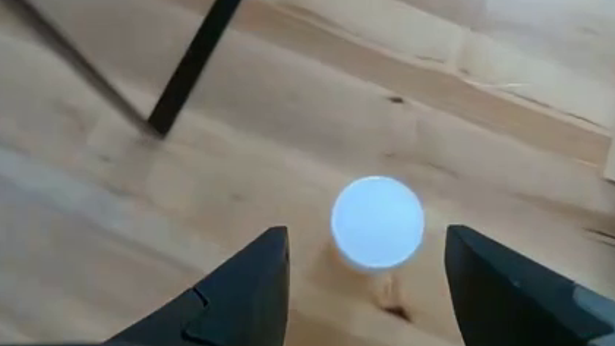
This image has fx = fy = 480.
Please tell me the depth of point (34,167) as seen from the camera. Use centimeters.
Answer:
About 20.1 cm.
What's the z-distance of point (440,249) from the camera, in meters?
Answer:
About 0.199 m.
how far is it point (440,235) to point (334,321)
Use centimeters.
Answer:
About 5.7 cm.
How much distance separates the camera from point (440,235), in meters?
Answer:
About 0.201 m.
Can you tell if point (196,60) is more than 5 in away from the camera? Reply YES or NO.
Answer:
YES.
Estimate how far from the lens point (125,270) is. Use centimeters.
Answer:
About 19.3 cm.
